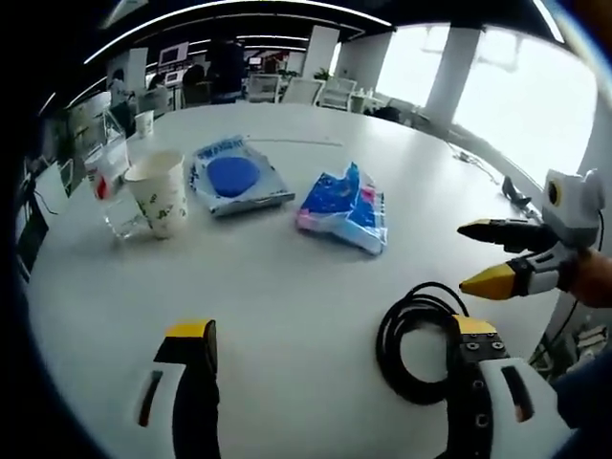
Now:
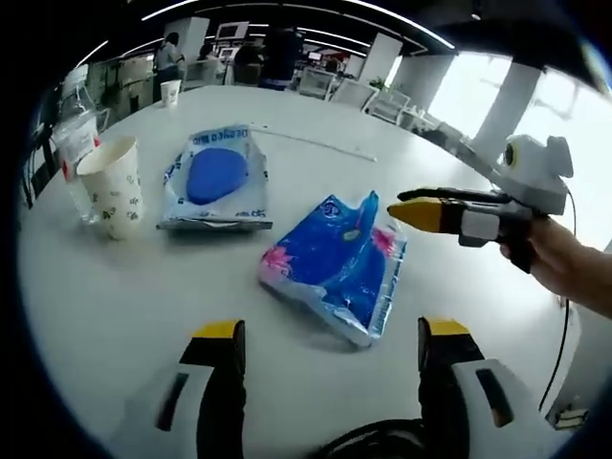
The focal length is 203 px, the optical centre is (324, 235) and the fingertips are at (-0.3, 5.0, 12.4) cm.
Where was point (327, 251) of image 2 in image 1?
[334, 204]
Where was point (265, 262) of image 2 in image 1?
[302, 216]
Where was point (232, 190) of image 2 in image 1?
[253, 183]
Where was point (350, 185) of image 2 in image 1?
[331, 164]
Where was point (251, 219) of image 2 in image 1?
[280, 194]
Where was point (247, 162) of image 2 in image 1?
[253, 162]
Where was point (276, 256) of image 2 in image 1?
[305, 212]
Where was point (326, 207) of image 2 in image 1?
[323, 181]
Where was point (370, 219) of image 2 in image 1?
[356, 180]
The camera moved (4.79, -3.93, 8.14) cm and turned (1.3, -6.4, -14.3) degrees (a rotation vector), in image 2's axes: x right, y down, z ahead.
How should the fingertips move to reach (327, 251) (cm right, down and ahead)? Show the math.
Match in image 1: (334, 204)
Lens distortion: small
Corrected for the turn = (334, 204) rotated by (-1.3, 6.4, 14.3) degrees = (364, 215)
Shift in x = 364 − 327 = 37 px
Pixels from centre = 364 − 324 = 40 px
Depth = (focal length × move right − pixels from centre × move ahead) ÷ shift = (203 × 4.79 − 40 × 8.14) ÷ 37 = (972.37 − 325.6) ÷ 37 = 646.77 ÷ 37 = 17.5 cm
Right of the camera = (x − centre x) × depth ÷ focal length = (327 − 324) × 17.5 ÷ 203 = 0.3 cm
Down from the camera = (y − centre y) × depth ÷ focal length = (251 − 235) × 17.5 ÷ 203 = 1.4 cm
From the fingertips = (right, down, depth) − fingertips = (0.3, 1.4, 17.5) − (-0.3, 5.0, 12.4) = (0.6, -3.6, 5.1) cm
Would closing now pinch that exact spot? no
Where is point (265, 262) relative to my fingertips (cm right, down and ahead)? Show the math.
Match in image 1: (302, 216)
Lens distortion: small
Corrected for the turn = (302, 216) rotated by (-1.3, 6.4, 14.3) degrees = (329, 219)
Shift in x = 329 − 265 = 64 px
Pixels from centre = 329 − 324 = 5 px
Depth = (focal length × move right − pixels from centre × move ahead) ÷ shift = (203 × 4.79 − 5 × 8.14) ÷ 64 = (972.37 − 40.7) ÷ 64 = 931.67 ÷ 64 = 14.6 cm
Right of the camera ≈ -4.4 cm
Down from the camera ≈ 2.0 cm
From the fingertips = (right, down, depth) − fingertips = (-4.4, 2.0, 14.6) − (-0.3, 5.0, 12.4) = (-4.1, -3.0, 2.2) cm
Would closing now pinch that exact spot? no
